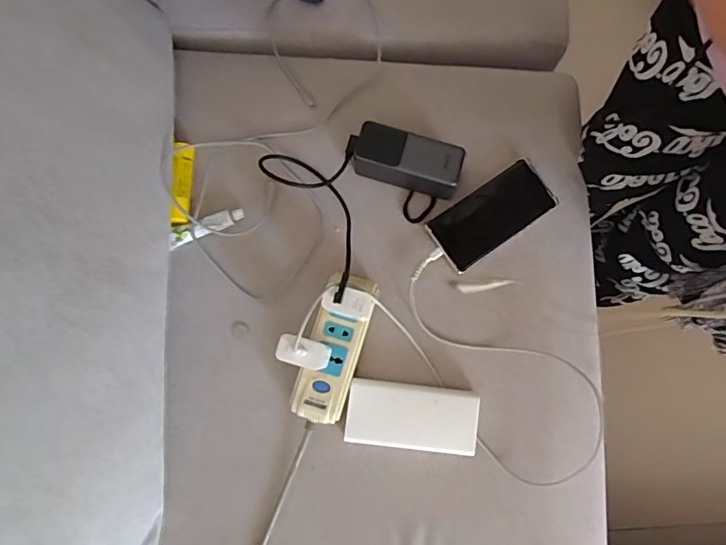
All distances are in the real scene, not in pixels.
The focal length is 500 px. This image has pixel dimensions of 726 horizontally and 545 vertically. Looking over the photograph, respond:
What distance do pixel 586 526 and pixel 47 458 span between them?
22.74 inches

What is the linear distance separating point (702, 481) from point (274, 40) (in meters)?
1.187

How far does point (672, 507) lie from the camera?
979mm

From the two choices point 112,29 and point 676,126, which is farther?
point 112,29

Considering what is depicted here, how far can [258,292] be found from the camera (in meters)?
0.610

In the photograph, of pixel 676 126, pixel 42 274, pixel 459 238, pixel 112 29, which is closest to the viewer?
pixel 42 274

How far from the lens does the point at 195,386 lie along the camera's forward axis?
0.600m

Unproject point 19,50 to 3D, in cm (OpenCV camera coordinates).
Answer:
(-30.6, -19.9, 47.4)

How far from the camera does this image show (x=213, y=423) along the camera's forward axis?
59.3 cm

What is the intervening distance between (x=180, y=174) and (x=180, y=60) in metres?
0.183

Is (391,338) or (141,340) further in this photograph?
(391,338)

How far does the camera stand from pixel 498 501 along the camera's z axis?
0.571 meters

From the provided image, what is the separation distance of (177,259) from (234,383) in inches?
6.53

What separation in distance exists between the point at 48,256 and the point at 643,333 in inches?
50.80

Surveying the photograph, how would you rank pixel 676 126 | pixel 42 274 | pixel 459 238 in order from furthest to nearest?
pixel 459 238 > pixel 676 126 > pixel 42 274

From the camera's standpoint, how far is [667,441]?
3.577ft

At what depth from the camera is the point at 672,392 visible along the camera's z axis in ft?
3.787

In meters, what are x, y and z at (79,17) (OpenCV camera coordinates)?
(-0.289, -0.261, 0.535)

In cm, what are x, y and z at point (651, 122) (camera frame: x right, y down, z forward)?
(31.5, -16.3, 51.8)

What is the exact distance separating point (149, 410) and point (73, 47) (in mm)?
371

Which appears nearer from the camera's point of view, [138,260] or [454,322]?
[138,260]

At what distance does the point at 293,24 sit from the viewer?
0.704 meters

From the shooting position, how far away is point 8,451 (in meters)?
0.424
